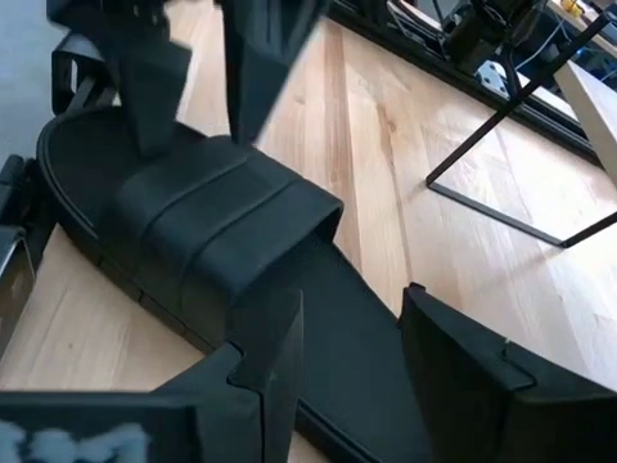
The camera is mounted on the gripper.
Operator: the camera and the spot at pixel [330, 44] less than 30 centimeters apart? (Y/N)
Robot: N
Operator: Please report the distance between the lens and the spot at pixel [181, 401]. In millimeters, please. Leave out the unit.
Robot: 34
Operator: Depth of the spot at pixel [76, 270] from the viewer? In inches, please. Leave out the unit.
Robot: 7.7
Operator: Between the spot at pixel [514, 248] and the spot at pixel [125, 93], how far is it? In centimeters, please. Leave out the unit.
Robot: 36.8
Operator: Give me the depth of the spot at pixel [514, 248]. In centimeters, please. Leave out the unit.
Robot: 40.5
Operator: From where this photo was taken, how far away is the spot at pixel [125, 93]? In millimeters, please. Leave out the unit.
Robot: 187
